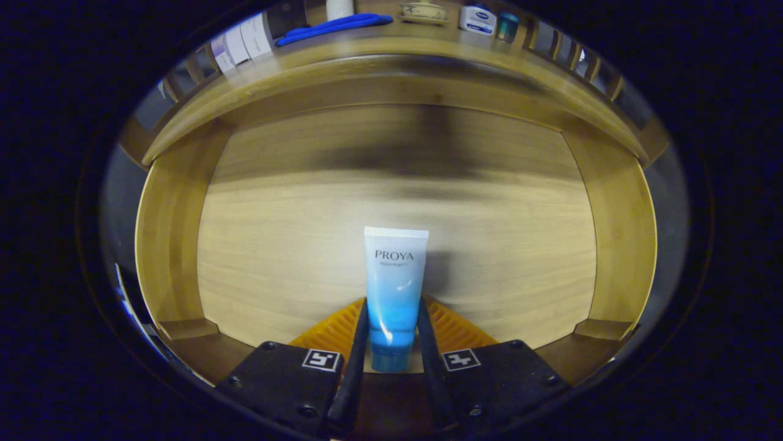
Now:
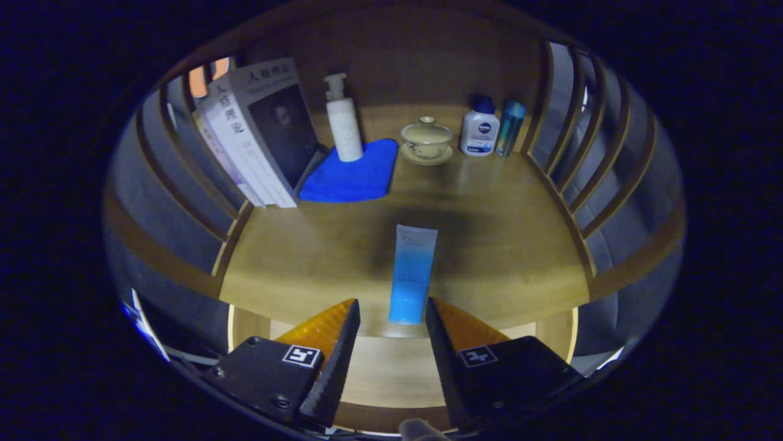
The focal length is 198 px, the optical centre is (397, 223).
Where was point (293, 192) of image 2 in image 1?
[272, 41]
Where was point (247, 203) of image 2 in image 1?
[217, 71]
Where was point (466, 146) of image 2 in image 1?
[465, 23]
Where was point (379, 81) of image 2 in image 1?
out of view
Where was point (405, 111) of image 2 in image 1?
out of view
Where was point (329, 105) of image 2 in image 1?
out of view
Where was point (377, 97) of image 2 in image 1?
out of view
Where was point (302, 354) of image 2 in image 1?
on the gripper
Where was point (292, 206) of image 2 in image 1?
[267, 51]
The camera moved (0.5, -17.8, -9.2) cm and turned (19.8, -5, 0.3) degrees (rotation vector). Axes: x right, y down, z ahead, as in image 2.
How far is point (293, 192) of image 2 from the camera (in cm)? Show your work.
Same point in image 1: (272, 41)
Lens distortion: too large to triangulate
Estimated depth ≈ 26.7 cm
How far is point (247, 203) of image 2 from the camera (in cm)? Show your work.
Same point in image 1: (217, 71)
Lens distortion: too large to triangulate
Estimated depth ≈ 27.0 cm
